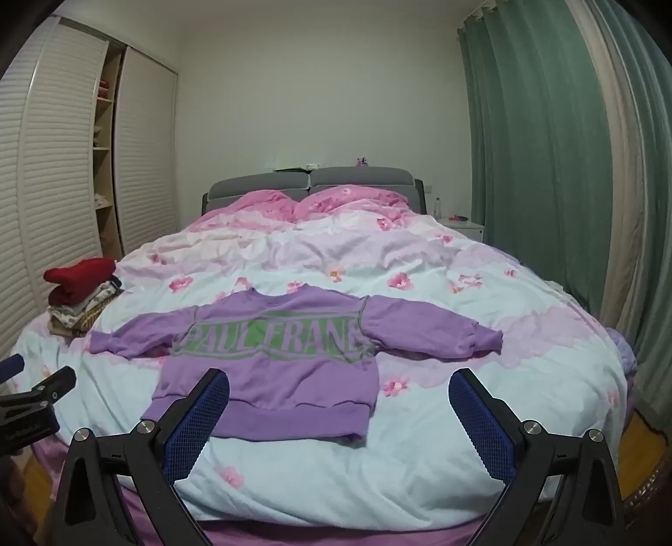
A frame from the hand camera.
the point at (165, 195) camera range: 83.6 inches
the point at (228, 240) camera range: 35.4 inches
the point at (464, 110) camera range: 80.9 inches
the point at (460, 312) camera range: 19.9 inches
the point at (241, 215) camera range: 51.9 inches
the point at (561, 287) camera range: 47.4 inches
